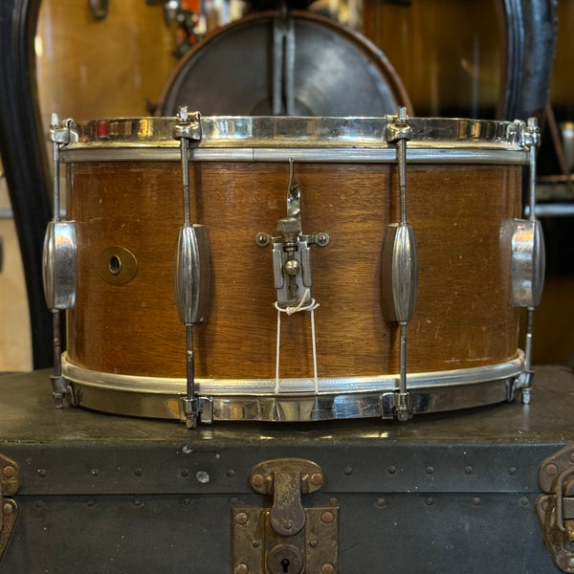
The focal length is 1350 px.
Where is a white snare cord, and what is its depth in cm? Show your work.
Location: (278, 337)
Edges: (277, 393), (306, 289)
Size in the image = √((306 − 277)² + (393 − 289)²) = 108 px
Actual size ≈ 8.2 cm
Depth = focal length × actual size / size in the image = 1350 × 8.2 / 108 = 102.5 cm
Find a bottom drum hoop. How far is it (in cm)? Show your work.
Location: (288, 398)
Edges: (74, 398), (514, 390)
Size in the image = √((514 − 74)² + (398 − 390)²) = 440 px
Actual size ≈ 34.2 cm
Depth = focal length × actual size / size in the image = 1350 × 34.2 / 440 = 104.9 cm
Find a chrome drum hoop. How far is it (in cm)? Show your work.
Location: (301, 146)
Edges: (64, 146), (523, 146)
Size in the image = 523 − 64 = 459 px
Actual size ≈ 35.1 cm
Depth = focal length × actual size / size in the image = 1350 × 35.1 / 459 = 103.2 cm
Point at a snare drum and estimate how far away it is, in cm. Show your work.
Location: (337, 266)
Edges: (77, 270), (517, 258)
Size in the image = √((517 − 77)² + (270 − 258)²) = 440 px
Actual size ≈ 34.0 cm
Depth = focal length × actual size / size in the image = 1350 × 34.0 / 440 = 104.3 cm
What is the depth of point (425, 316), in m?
1.05
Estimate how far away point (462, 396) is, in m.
1.07
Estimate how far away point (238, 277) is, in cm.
103.3
